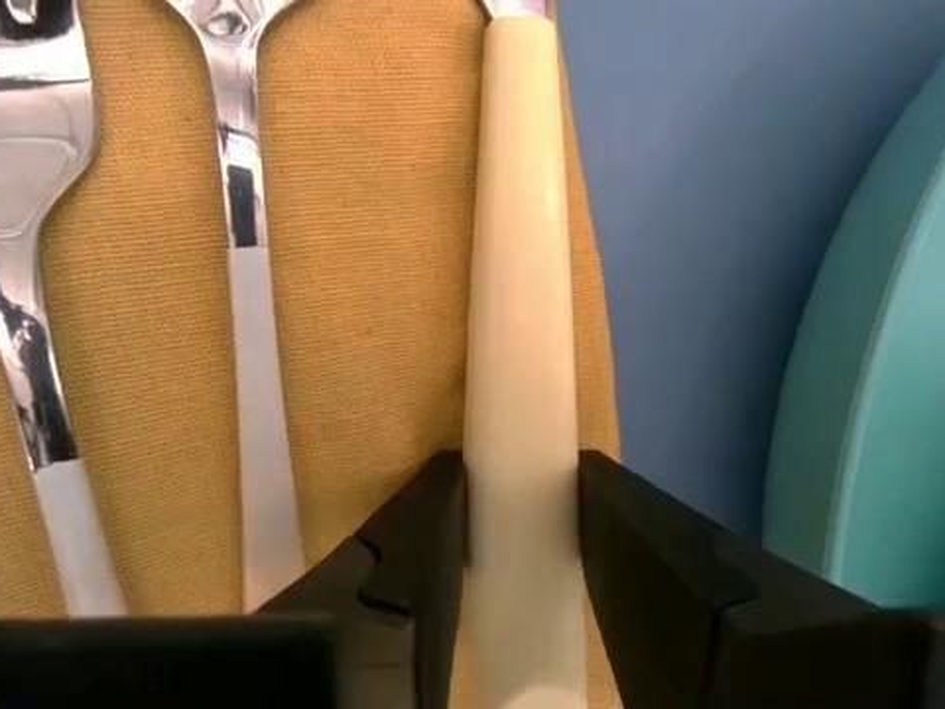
How far is the napkin at <359, 235> laterally from where the fingertips are in cm?

Maybe 2.4 cm left.

Determine whether the cream handle at <518, 257> is within 2 cm of the end-effector fingertips.

no

From the gripper's perspective, how far above or below its aim is the napkin at <359, 235> in cm?

That's 4.0 cm up, gripper frame.

